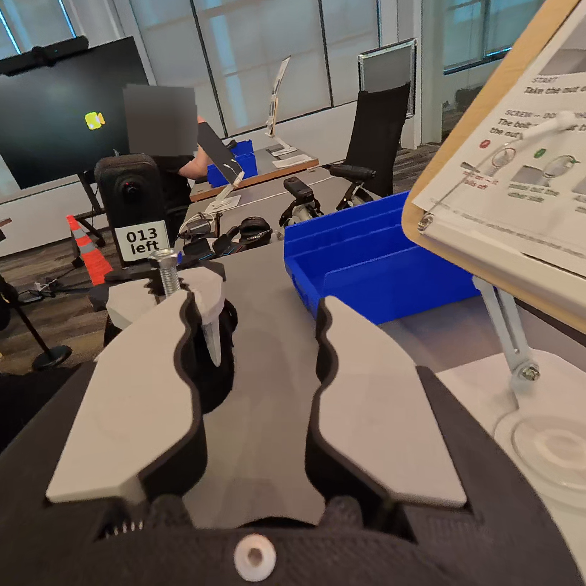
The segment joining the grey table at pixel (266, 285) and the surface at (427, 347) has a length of 317 mm.
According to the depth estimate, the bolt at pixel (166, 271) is 154 mm from the camera.
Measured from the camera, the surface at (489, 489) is 65 mm away.
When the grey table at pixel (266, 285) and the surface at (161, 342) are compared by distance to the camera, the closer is the surface at (161, 342).
